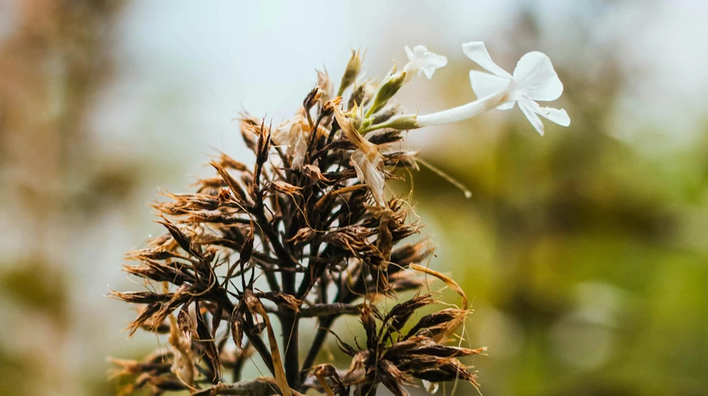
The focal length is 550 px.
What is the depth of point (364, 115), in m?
0.099
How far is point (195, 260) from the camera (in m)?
0.097
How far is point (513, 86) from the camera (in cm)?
9.6
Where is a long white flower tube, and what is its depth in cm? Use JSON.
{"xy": [500, 92], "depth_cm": 9.7}
